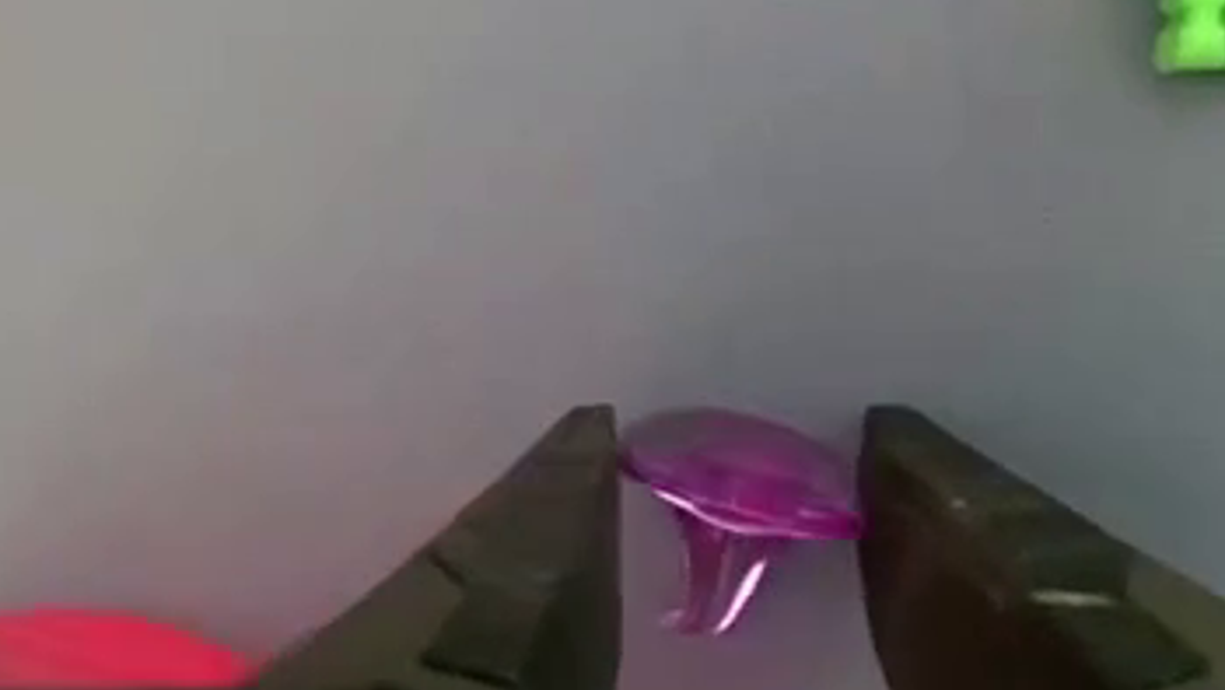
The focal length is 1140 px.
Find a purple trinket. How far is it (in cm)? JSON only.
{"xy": [736, 502], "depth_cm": 10.2}
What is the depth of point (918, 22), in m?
0.10
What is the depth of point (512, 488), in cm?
8.3
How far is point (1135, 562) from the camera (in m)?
0.07
